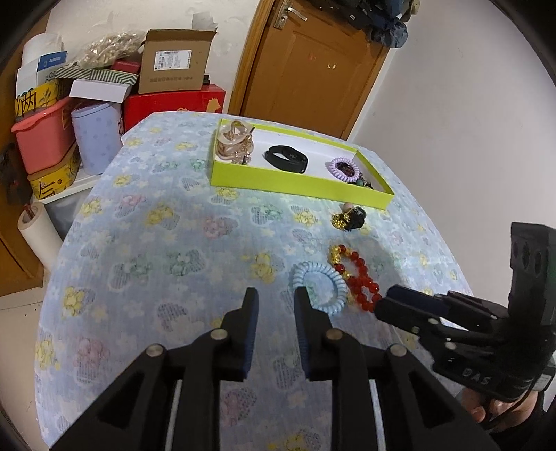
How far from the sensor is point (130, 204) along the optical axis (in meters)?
0.186

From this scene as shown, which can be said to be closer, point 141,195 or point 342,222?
point 141,195

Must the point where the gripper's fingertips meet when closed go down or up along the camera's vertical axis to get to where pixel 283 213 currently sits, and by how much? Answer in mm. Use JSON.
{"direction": "up", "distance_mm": 63}

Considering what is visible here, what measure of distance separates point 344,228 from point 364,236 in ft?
0.100

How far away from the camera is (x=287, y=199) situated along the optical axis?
26.1 cm

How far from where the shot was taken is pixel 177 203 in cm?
20.6

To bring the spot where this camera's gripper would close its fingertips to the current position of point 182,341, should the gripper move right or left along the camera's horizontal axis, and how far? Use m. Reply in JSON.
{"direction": "left", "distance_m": 0.063}

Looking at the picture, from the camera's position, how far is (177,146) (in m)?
0.281

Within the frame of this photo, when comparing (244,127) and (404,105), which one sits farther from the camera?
(404,105)

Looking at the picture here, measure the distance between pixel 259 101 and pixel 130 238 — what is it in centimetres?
100.3

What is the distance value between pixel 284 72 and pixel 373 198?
914mm

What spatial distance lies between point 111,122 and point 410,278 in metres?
0.859

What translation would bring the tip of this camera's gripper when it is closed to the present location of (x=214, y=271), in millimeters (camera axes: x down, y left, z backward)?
(-8, 50, -39)

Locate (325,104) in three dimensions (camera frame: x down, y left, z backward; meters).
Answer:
(-0.811, -0.306, -1.083)

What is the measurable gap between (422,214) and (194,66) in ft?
2.764

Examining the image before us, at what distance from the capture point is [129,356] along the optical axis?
103 millimetres

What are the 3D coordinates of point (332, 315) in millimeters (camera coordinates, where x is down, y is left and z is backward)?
(67, -49, -170)

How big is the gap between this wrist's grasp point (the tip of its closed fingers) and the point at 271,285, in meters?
0.046

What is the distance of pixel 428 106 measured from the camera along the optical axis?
85.5 centimetres

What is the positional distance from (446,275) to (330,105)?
1.214 m

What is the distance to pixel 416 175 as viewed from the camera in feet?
3.526

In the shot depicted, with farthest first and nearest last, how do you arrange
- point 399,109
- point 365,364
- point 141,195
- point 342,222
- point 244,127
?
point 399,109 > point 244,127 > point 342,222 > point 141,195 > point 365,364

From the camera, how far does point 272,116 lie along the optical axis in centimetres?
100.9

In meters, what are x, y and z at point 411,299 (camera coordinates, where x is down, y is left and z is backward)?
(0.052, -0.115, -0.147)

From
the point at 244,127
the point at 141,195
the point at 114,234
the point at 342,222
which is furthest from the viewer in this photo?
the point at 244,127

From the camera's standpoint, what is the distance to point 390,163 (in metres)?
1.221

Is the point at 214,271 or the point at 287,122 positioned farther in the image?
the point at 287,122
